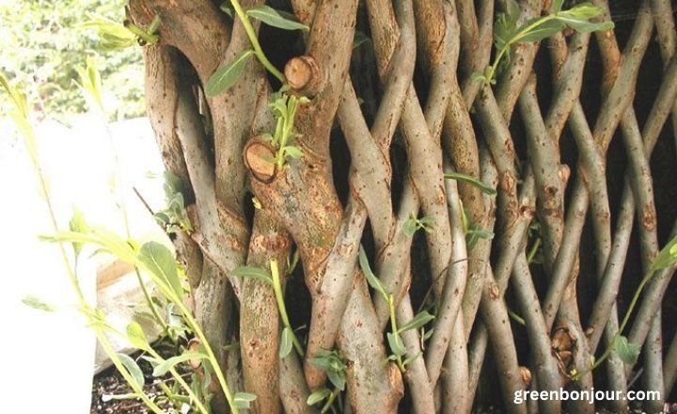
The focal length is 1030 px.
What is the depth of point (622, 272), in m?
1.485
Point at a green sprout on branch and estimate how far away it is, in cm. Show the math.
Position in the image: (394, 325)
Endpoints: (360, 246), (413, 359)
Apparent size = √((413 − 360)² + (359 − 246)²) = 125 px
Actual size ≈ 15.0 cm
Depth = focal length × actual size ÷ apparent size = 1030 × 15.0 ÷ 125 = 123.6 cm
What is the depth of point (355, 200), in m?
1.219
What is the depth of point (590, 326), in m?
1.455
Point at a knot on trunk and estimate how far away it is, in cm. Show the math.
Position in the image: (260, 159)
Endpoints: (253, 137), (268, 183)
Apparent size = √((268 − 253)² + (183 − 137)²) = 48 px
Actual size ≈ 5.3 cm
Depth = focal length × actual size ÷ apparent size = 1030 × 5.3 ÷ 48 = 113.7 cm
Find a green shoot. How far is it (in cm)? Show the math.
Position in the image: (97, 102)
Endpoints: (87, 56), (165, 331)
Apparent size = √((165 − 87)² + (331 − 56)²) = 286 px
Actual size ≈ 35.0 cm
Depth = focal length × actual size ÷ apparent size = 1030 × 35.0 ÷ 286 = 126.0 cm
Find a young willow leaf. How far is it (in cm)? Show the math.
Position in the image: (275, 18)
Endpoints: (246, 10), (307, 28)
Apparent size = √((307 − 246)² + (28 − 10)²) = 64 px
Actual size ≈ 6.8 cm
Depth = focal length × actual size ÷ apparent size = 1030 × 6.8 ÷ 64 = 109.4 cm
